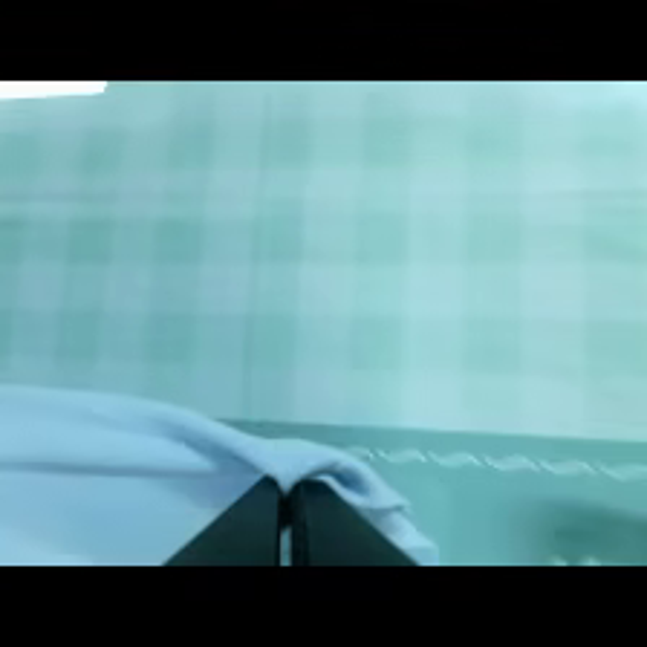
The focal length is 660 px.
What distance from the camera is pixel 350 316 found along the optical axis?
0.49 metres

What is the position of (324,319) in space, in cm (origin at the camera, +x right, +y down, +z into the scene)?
(3.3, -3.0, 49.2)

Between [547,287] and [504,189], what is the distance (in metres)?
0.08

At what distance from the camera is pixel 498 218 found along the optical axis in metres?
0.48

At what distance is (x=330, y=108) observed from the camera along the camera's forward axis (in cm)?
52.5

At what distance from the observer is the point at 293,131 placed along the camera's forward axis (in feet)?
1.73

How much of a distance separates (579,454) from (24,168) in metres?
0.50

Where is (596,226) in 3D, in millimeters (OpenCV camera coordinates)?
(219, -92, 461)

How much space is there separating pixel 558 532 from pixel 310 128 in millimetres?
347

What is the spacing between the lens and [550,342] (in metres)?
0.45

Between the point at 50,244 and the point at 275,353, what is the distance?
221 millimetres

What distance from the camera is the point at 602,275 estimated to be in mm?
455

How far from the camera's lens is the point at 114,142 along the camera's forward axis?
1.845ft

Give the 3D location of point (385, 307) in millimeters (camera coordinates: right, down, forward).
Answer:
(76, -38, 484)

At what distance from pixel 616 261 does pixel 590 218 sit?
35mm

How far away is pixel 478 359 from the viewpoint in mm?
462

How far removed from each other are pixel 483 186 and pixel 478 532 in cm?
24.6

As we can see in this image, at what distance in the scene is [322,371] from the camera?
1.589 ft
